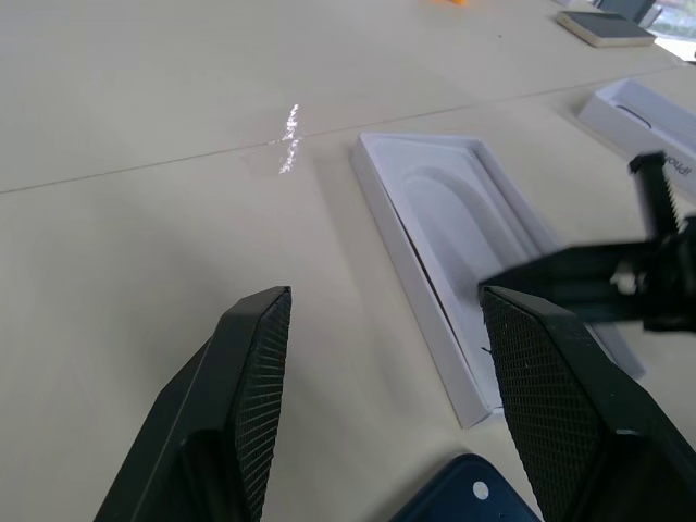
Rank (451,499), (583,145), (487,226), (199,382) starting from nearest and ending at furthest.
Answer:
1. (199,382)
2. (451,499)
3. (487,226)
4. (583,145)

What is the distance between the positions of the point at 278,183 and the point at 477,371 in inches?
5.26

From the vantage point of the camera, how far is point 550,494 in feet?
0.225

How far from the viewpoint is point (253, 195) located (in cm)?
21.4

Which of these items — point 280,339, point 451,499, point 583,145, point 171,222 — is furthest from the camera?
point 583,145

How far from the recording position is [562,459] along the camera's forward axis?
0.066m

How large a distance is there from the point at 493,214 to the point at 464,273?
0.057 metres

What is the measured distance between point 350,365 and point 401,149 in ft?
0.484

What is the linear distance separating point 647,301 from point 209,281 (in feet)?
0.571

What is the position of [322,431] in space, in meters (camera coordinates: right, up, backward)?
(-0.009, -0.060, -0.150)

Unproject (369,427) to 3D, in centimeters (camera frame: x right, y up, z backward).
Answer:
(0.8, -6.1, -15.6)

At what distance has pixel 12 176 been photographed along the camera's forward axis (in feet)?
0.601

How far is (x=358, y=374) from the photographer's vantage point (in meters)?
0.169

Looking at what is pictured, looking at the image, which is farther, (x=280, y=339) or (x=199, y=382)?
(x=280, y=339)

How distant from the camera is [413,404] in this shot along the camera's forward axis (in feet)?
0.550

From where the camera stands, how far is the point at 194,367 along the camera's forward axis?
68 mm

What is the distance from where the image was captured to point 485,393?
6.55 inches

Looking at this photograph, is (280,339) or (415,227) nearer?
(280,339)

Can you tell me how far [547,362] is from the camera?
71 mm

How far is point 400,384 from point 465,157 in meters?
0.171

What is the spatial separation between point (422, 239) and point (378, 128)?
102mm

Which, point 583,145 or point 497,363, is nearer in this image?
point 497,363

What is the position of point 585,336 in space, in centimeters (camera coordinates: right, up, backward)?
(4.0, -1.3, -7.2)
